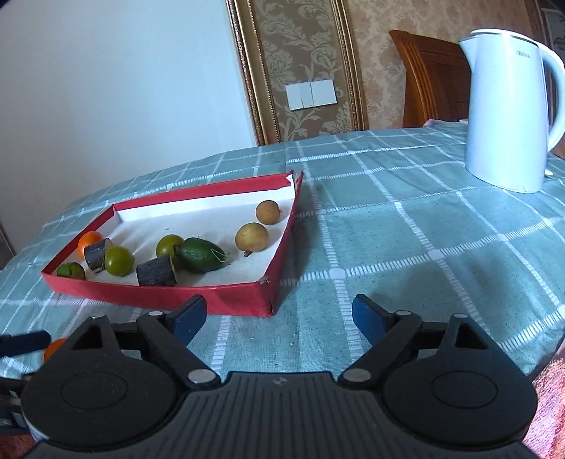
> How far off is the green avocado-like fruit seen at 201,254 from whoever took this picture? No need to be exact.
about 0.22 m
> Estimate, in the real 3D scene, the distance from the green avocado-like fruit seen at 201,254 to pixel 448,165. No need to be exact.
about 0.38 m
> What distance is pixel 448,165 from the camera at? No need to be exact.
about 0.35 m
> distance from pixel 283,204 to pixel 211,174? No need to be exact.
about 0.24 m
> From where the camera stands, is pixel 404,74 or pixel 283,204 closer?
pixel 283,204
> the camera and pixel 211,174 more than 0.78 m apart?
no
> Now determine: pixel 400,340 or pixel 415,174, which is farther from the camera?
pixel 415,174
